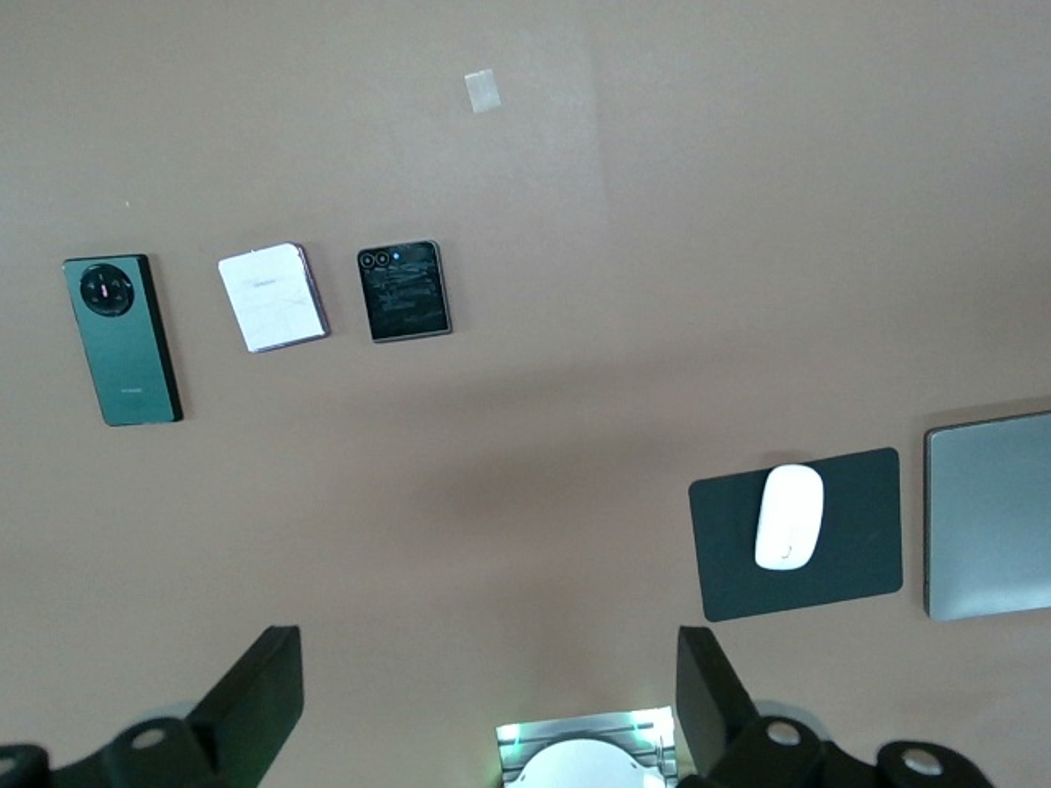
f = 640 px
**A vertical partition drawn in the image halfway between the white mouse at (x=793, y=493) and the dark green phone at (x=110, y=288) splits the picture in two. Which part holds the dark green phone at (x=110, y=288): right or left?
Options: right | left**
left

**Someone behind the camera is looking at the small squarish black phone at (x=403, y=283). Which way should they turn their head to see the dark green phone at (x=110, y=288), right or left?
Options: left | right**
left

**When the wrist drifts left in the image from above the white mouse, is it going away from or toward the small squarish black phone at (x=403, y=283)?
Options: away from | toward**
toward

